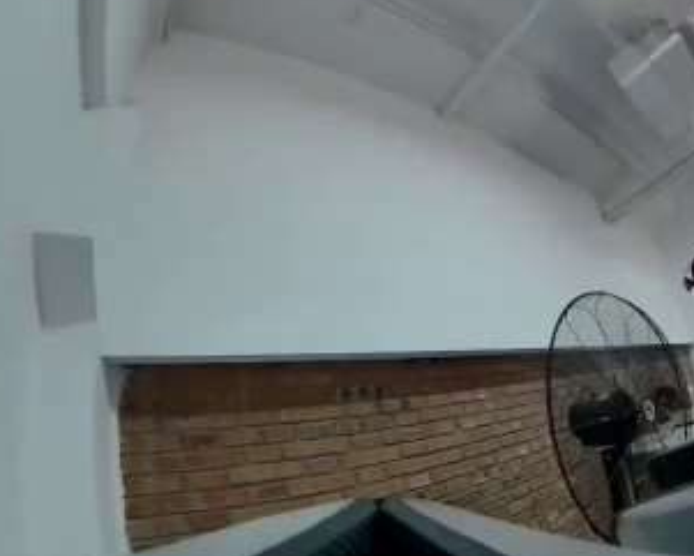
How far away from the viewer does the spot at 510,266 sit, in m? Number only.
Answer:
1.8
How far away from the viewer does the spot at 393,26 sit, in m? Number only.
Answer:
1.8
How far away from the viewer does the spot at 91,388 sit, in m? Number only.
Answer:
0.7
